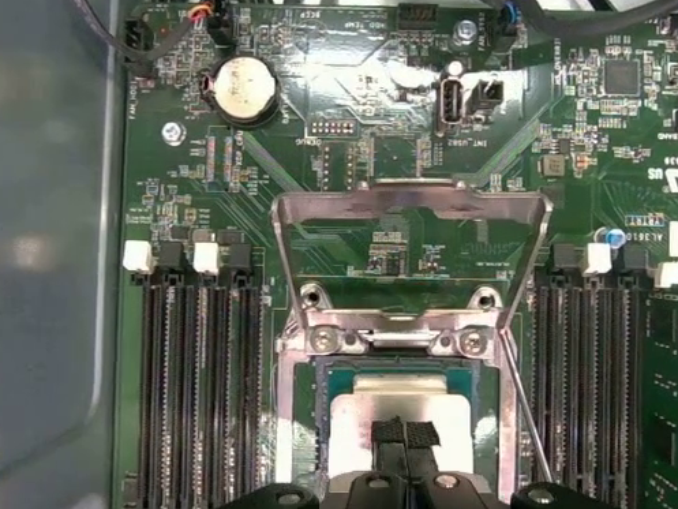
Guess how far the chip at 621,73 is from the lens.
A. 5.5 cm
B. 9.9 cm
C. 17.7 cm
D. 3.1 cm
C
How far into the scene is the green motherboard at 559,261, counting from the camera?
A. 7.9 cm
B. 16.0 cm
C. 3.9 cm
B
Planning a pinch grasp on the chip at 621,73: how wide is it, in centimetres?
1.2 cm.
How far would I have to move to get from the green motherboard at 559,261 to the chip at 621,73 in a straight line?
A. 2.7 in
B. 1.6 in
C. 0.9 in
A
